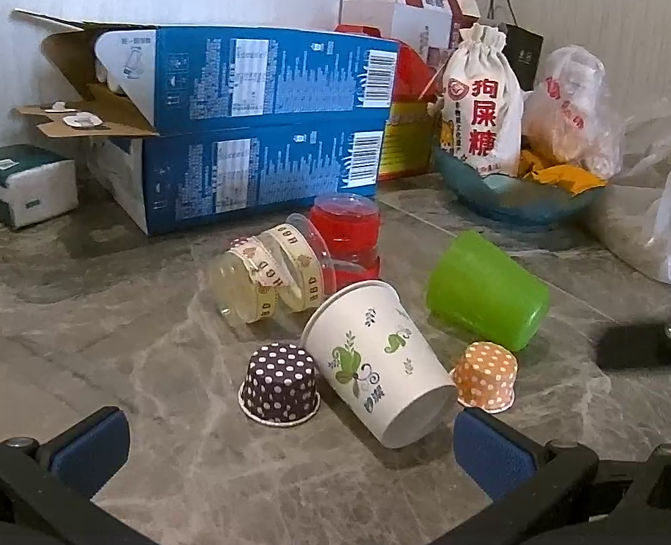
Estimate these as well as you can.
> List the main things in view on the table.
cups, polka-dot baking cups, blue boxes, bags, a bowl, a tissue pack
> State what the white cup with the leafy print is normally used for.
holding drinks
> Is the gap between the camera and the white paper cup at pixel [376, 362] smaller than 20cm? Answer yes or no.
no
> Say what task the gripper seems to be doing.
reaching to pick up a cup
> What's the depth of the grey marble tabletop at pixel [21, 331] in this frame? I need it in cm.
32.1
